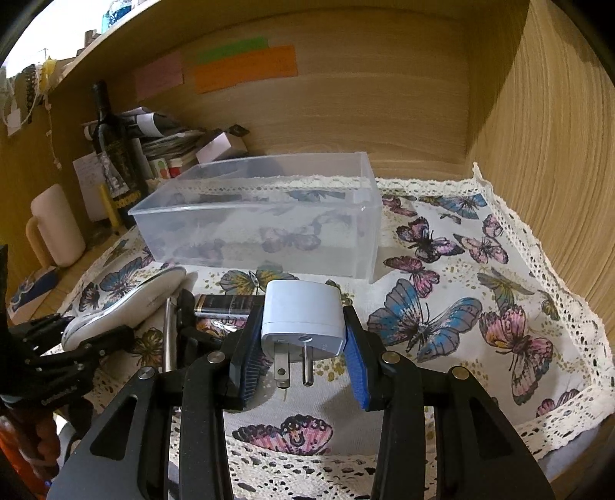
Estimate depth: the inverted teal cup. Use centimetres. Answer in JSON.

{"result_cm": null}

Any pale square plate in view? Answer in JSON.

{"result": false}

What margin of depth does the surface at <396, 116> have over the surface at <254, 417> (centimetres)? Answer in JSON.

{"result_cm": 22.7}

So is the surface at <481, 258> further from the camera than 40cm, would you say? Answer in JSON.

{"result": false}

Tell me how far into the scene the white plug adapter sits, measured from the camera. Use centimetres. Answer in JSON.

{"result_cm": 9.8}

